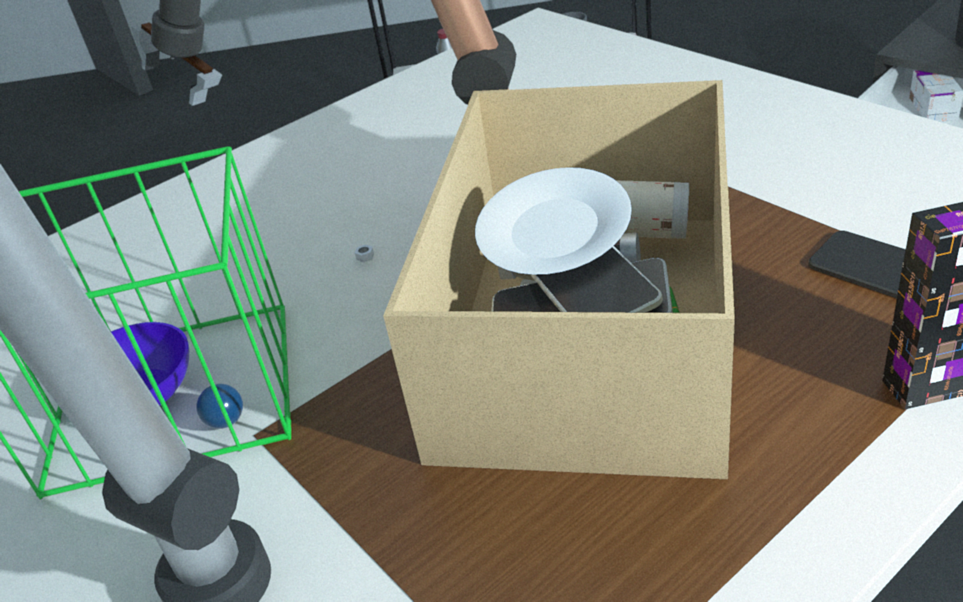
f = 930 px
Checking: how far is the plate located at (553, 220) from my camera right now?
Answer:
87.2 cm.
50 cm — is the nut located at (364, 253) closer than that to the camera? Return a boolean.
Answer:
False
Who is nearer to the camera, the ball located at (213, 408) or the point at (578, 387)?
Answer:
The point at (578, 387).
Which of these two is further from the camera: the point at (708, 579), the point at (729, 149)?
Answer:
The point at (729, 149).
In this image, is the point at (657, 439) over 100 cm away from the camera? Return a boolean.
Answer:
False
Which sits further from the lens, the point at (33, 118) or the point at (920, 138)?
Answer:
The point at (33, 118).
What's the z-distance of the point at (706, 299) from the camera?
Answer:
93.7 cm.
